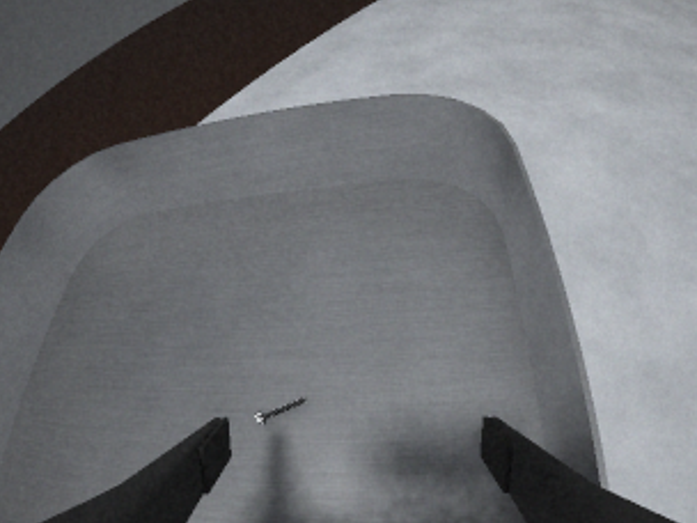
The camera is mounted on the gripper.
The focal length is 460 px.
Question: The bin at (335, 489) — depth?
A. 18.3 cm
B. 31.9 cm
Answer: A

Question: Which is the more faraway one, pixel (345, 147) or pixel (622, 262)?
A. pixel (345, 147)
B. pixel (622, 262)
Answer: A

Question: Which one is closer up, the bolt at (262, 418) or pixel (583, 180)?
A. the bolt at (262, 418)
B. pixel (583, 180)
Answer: A

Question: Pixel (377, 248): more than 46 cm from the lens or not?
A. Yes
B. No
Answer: B

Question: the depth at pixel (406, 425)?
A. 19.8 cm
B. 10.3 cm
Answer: A

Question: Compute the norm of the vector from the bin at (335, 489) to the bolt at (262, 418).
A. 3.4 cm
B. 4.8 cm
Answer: B

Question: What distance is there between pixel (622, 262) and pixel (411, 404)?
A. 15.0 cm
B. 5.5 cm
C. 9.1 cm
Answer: A

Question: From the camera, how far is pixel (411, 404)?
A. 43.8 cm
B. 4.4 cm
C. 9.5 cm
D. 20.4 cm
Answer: D

